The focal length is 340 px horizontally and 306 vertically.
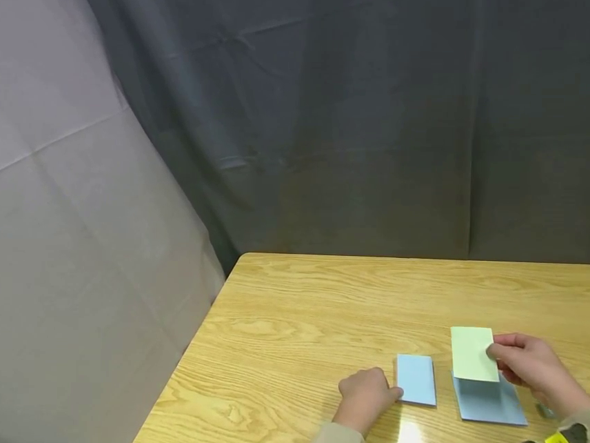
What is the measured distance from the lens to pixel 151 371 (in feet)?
2.041

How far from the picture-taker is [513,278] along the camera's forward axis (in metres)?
0.659

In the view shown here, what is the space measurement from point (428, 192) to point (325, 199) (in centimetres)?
19.7

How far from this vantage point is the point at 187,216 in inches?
26.96

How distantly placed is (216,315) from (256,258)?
0.637 feet

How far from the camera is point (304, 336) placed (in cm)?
66.9

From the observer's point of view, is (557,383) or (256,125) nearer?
(557,383)

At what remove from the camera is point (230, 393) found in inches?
24.21

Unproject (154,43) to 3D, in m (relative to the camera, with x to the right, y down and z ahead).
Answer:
(-0.260, -0.365, 0.590)

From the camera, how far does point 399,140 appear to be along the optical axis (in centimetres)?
58.9

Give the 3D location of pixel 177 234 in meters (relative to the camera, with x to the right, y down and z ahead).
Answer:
(-0.232, 0.028, 0.650)

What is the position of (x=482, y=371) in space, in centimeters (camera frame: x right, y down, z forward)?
(24.0, 21.3, 46.6)

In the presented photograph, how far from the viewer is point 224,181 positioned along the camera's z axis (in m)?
0.769

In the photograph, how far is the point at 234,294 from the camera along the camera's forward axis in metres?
0.810

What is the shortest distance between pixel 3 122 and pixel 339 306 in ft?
2.063

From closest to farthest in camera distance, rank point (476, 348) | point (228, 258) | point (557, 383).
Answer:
point (557, 383) < point (476, 348) < point (228, 258)

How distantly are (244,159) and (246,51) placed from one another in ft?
0.764

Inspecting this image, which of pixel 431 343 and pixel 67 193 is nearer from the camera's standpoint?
pixel 67 193

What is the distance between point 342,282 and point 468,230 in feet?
0.893

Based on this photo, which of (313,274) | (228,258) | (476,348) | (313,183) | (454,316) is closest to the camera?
(476,348)

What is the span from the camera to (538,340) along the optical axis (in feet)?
1.482

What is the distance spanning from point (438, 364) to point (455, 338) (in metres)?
0.100
